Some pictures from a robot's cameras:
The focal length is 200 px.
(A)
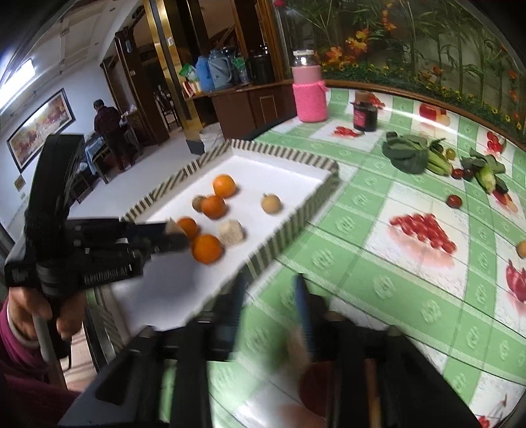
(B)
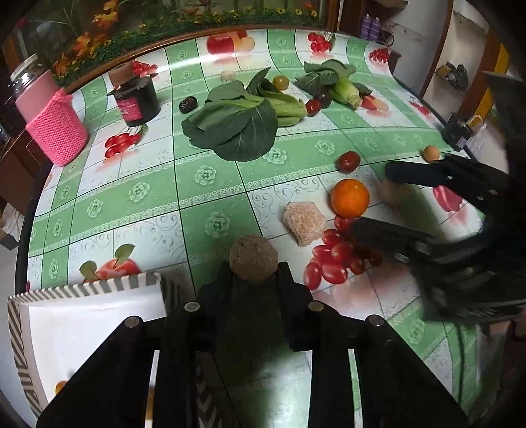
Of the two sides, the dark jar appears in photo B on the left.
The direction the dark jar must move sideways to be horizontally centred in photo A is left.
